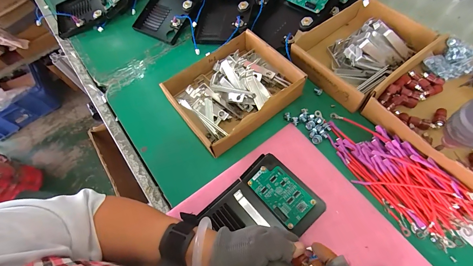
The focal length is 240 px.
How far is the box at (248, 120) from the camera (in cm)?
46.3
